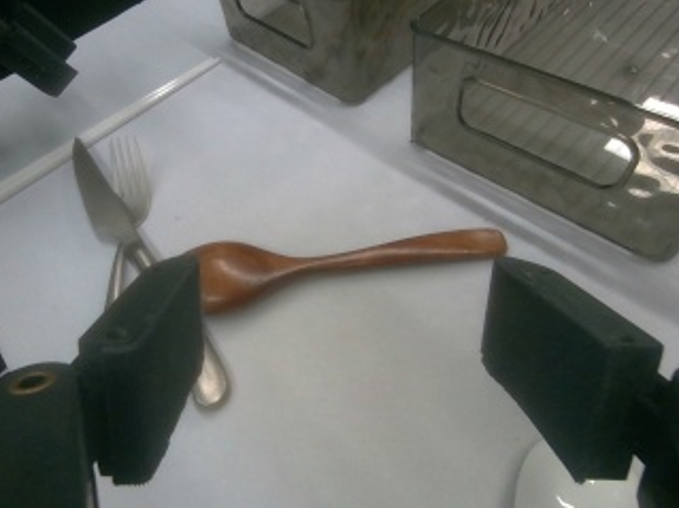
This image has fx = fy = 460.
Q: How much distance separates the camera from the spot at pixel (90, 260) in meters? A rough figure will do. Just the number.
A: 0.27
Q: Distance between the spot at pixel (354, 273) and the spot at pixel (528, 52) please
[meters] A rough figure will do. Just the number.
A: 0.21
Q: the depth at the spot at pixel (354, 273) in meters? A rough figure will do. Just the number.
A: 0.25
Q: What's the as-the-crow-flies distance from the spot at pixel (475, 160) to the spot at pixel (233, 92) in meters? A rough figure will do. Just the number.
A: 0.19
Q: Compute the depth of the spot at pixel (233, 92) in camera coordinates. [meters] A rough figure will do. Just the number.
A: 0.34
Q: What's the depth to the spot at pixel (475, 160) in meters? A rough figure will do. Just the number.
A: 0.26
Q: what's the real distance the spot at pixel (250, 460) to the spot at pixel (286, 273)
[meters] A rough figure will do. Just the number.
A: 0.09
